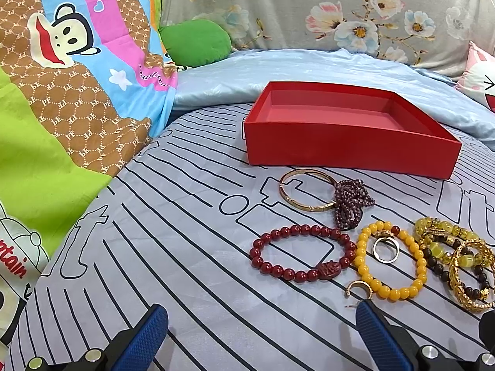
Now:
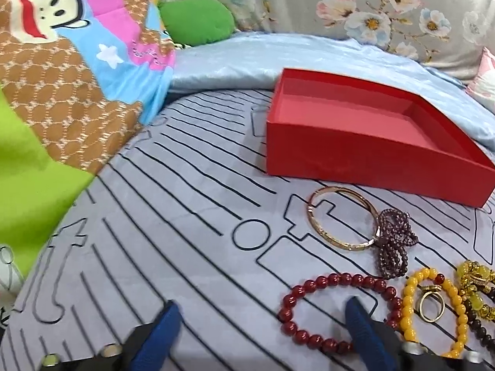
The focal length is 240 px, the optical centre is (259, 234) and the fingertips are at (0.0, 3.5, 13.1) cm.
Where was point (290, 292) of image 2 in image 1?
[259, 238]
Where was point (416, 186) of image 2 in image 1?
[380, 164]
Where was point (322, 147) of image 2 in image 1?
[290, 138]
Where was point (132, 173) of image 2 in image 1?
[144, 171]
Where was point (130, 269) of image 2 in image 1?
[142, 233]
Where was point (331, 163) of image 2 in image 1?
[301, 151]
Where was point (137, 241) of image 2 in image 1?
[148, 215]
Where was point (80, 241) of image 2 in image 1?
[103, 220]
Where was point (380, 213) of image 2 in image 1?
[338, 184]
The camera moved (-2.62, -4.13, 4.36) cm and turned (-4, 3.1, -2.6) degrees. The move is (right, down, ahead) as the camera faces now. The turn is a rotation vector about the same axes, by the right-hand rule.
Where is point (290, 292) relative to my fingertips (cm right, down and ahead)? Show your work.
Match in image 1: (259, 238)
Lens distortion: small
Corrected for the turn = (259, 238) rotated by (4, -3.1, 2.6) degrees = (246, 221)
Shift in y = 221 - 292 = -71 px
Pixels from centre = 221 - 234 = -13 px
Depth = (focal length * move down - pixels from centre * move ahead) / shift = (240 * (-4.13) - (-13) * 4.36) / (-71) = (-991.2 - (-56.68)) / (-71) = -934.52 / (-71) = 13.2 cm
Right of the camera = (x - centre x) * depth / focal length = (290 - 259) * 13.2 / 240 = 1.7 cm
Down from the camera = (y - centre y) * depth / focal length = (292 - 234) * 13.2 / 240 = 3.2 cm
From the fingertips = (right, down, depth) - fingertips = (1.7, 3.2, 13.2) - (0.0, 3.5, 13.1) = (1.7, -0.3, 0.1) cm
Between the fingers? yes
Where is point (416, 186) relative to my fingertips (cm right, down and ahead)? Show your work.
Match in image 1: (380, 164)
Lens distortion: too large to triangulate
Depth ~ 17.8 cm
Right of the camera ~ 14.0 cm
Down from the camera ~ -4.3 cm
From the fingertips = (right, down, depth) - fingertips = (14.0, -4.3, 17.8) - (0.0, 3.5, 13.1) = (14.0, -7.8, 4.7) cm
Between the fingers? no
